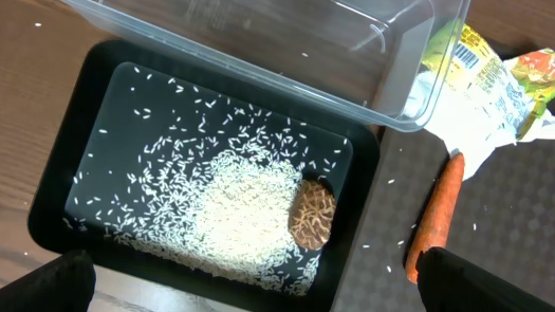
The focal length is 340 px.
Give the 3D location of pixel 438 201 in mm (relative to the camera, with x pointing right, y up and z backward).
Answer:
(158, -45, -348)

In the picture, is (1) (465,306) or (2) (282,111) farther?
(2) (282,111)

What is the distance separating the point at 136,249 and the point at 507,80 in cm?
39.5

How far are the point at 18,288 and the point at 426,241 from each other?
34.2 centimetres

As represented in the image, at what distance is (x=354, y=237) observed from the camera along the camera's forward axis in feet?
1.106

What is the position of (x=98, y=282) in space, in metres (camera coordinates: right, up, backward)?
(-0.167, -0.119, -0.314)

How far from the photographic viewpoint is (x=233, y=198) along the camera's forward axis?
332mm

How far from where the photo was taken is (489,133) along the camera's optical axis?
353 millimetres

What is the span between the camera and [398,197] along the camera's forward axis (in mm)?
358

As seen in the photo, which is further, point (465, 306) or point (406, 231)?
point (406, 231)

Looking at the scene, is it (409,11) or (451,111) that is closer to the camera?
(409,11)

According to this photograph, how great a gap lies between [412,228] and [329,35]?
214 mm

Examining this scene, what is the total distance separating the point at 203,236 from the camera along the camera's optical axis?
0.328 metres

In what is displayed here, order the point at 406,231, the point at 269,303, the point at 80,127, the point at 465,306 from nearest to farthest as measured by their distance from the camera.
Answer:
the point at 465,306, the point at 80,127, the point at 269,303, the point at 406,231

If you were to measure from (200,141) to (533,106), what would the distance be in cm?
33.1

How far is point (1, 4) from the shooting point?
0.302 m

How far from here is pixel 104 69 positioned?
30.3 cm

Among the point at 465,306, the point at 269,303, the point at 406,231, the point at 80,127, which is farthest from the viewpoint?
the point at 406,231

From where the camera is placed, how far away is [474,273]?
0.079 metres

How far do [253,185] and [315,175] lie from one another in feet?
0.206

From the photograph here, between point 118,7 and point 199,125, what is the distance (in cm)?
13.7

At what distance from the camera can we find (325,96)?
24.6 cm

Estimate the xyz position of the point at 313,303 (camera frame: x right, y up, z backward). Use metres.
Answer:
(0.034, -0.140, -0.334)
